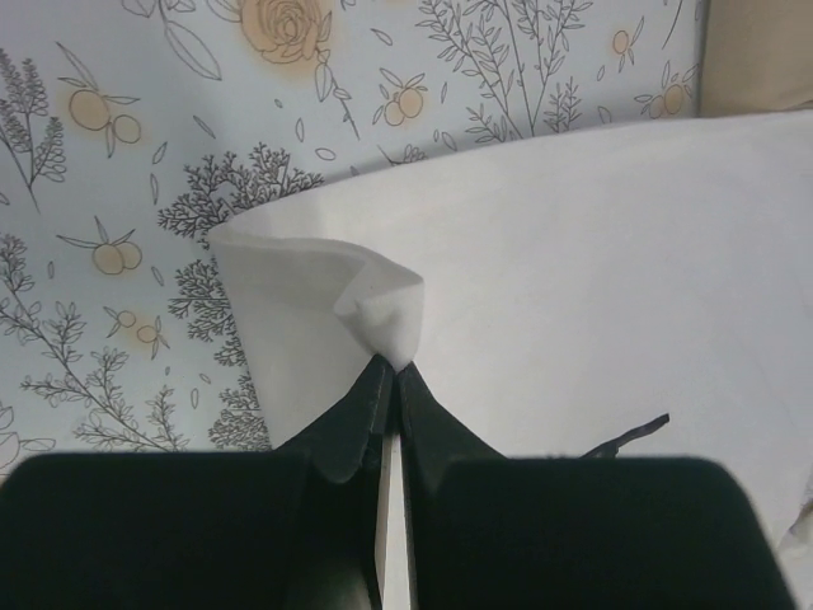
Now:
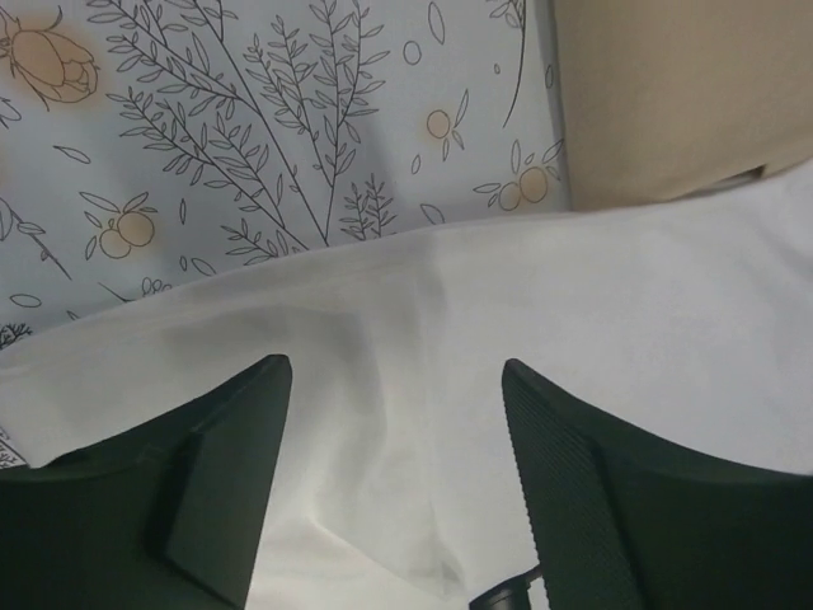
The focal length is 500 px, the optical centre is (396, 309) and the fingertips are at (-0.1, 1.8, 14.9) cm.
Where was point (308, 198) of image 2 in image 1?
[526, 92]
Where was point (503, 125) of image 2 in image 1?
[662, 47]
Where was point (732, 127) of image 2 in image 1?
out of view
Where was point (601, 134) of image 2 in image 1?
[738, 56]
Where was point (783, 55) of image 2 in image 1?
out of view
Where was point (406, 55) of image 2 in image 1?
out of view
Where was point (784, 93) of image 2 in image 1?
out of view
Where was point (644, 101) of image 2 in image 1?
[777, 29]
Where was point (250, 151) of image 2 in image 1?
[497, 49]
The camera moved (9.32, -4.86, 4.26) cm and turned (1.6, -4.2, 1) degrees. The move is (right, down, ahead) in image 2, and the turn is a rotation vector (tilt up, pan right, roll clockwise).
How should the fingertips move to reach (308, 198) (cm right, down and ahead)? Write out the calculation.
Match in image 1: (526, 92)
Lens distortion: small
With the camera's turn undone = (526, 92) rotated by (-1.6, 4.2, -1) degrees = (560, 101)
Parallax in x = 560 − 308 = 252 px
Pixels from centre = 560 − 396 = 164 px
Depth = (focal length × move right − pixels from centre × move ahead) / parallax = (500 × 9.32 − 164 × 4.26) / 252 = (4660 − 698.64) / 252 = 3961.36 / 252 = 15.7 cm
Right of the camera = (x − centre x) × depth / focal length = (308 − 396) × 15.7 / 500 = -2.8 cm
Down from the camera = (y − centre y) × depth / focal length = (198 − 309) × 15.7 / 500 = -3.5 cm
From the fingertips = (right, down, depth) − fingertips = (-2.8, -3.5, 15.7) − (-0.1, 1.8, 14.9) = (-2.7, -5.3, 0.8) cm
Between the fingers? no
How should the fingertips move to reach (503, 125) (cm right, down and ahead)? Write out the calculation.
Match in image 1: (662, 47)
Lens distortion: small
With the camera's turn undone = (662, 47) rotated by (-1.6, 4.2, -1) degrees = (702, 49)
Parallax in x = 702 − 503 = 199 px
Pixels from centre = 702 − 396 = 306 px
Depth = (focal length × move right − pixels from centre × move ahead) / parallax = (500 × 9.32 − 306 × 4.26) / 199 = (4660 − 1303.56) / 199 = 3356.44 / 199 = 16.9 cm
Right of the camera = (x − centre x) × depth / focal length = (503 − 396) × 16.9 / 500 = 3.6 cm
Down from the camera = (y − centre y) × depth / focal length = (125 − 309) × 16.9 / 500 = -6.2 cm
From the fingertips = (right, down, depth) − fingertips = (3.6, -6.2, 16.9) − (-0.1, 1.8, 14.9) = (3.7, -8.0, 2.0) cm
Between the fingers? no
